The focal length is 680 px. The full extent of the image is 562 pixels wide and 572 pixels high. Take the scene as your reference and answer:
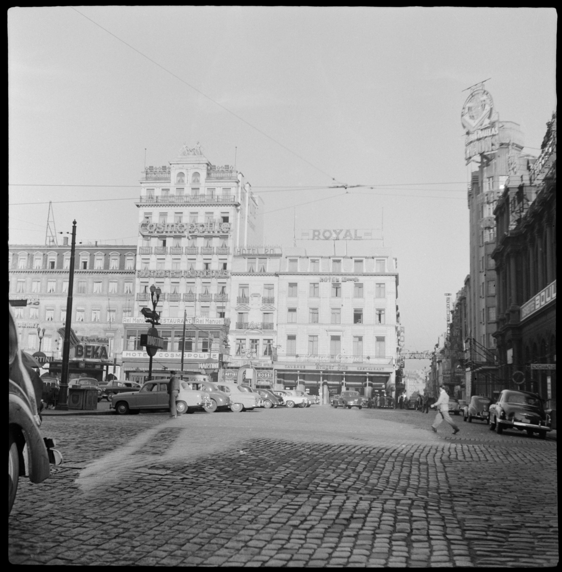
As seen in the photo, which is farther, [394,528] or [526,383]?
[526,383]

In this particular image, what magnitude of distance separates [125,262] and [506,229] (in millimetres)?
37193

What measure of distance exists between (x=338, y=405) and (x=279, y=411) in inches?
614

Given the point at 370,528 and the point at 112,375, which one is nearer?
the point at 370,528

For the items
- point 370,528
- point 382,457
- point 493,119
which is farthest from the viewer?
point 493,119

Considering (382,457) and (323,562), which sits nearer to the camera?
(323,562)

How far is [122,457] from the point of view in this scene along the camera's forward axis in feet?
34.3

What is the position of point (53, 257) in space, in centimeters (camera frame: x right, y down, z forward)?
(-2017, -255, 6031)

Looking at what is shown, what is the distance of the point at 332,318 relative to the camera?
68500 millimetres

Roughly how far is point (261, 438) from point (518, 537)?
30.9 feet

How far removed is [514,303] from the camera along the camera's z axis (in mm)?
43250

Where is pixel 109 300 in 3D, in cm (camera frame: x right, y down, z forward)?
(-1707, 145, 6775)

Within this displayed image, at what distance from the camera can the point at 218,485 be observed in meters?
8.32

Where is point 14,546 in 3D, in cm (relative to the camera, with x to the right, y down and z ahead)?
(-201, 196, 514)

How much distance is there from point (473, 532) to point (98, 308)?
64.8 meters

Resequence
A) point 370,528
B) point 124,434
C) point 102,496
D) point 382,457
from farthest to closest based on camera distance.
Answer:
point 124,434 → point 382,457 → point 102,496 → point 370,528

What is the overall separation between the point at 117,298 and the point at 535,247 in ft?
140

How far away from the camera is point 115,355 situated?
66.2m

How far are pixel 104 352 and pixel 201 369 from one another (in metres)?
14.8

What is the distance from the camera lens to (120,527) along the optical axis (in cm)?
590

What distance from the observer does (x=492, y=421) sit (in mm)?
24297

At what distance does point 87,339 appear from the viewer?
206ft

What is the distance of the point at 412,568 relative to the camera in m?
4.80
